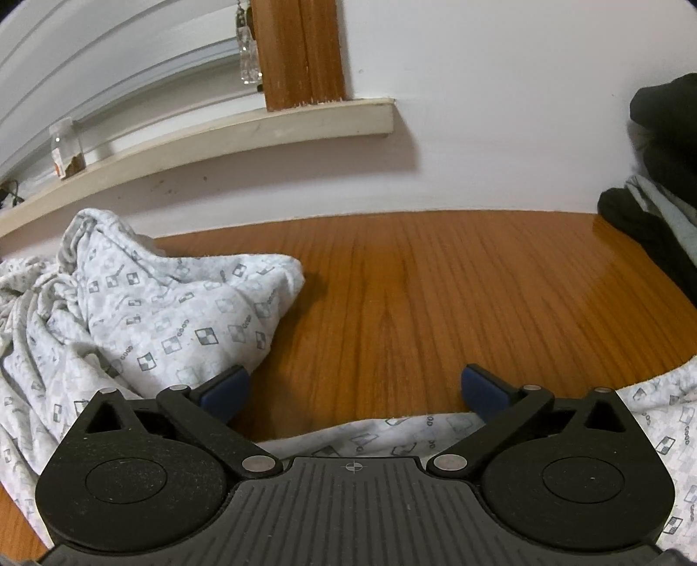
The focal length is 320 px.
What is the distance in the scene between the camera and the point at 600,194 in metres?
0.265

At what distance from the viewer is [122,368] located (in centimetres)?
13.3

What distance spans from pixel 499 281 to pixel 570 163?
17.8 cm

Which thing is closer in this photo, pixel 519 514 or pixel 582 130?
pixel 519 514

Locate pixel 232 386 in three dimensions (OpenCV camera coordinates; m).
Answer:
(-0.042, 0.034, 0.104)

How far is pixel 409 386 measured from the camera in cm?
14.5

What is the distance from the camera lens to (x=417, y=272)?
218mm

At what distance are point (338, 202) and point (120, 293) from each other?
204mm

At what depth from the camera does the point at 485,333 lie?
16.5 cm

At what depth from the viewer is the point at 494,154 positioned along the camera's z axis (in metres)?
0.261

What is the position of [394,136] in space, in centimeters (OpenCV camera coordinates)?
(3.5, -13.3, 26.0)

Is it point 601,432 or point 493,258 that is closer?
point 601,432

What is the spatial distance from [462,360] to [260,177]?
0.791ft

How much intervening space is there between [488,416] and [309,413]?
7.9 cm

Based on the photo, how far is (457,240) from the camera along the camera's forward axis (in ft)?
0.812

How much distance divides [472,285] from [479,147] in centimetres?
14.3

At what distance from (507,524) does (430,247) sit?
22.0cm

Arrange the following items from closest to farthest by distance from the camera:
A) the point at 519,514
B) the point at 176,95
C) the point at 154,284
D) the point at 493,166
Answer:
the point at 519,514 < the point at 154,284 < the point at 493,166 < the point at 176,95

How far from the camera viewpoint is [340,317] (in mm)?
191

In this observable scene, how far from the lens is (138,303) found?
164mm

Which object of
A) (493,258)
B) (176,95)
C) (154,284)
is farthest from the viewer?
(176,95)

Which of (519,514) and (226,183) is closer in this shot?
(519,514)

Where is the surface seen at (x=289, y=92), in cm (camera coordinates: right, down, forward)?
(-5.3, -16.0, 22.8)
